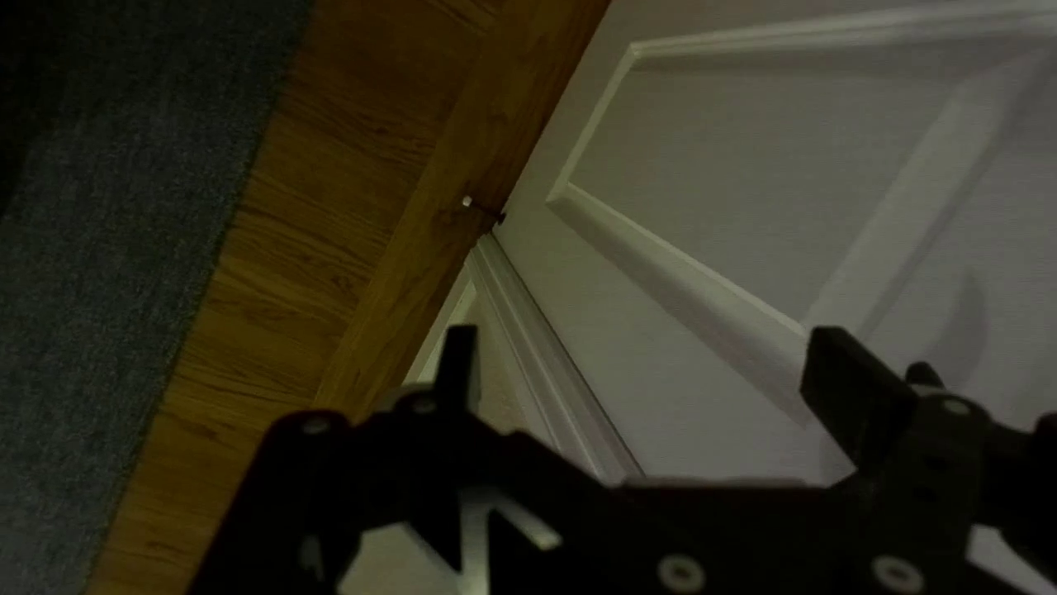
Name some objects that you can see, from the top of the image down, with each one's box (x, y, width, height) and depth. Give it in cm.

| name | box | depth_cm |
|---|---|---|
| dark gray carpet | [0, 0, 310, 595] | 95.8 |
| white panel door | [495, 0, 562, 483] | 53.0 |

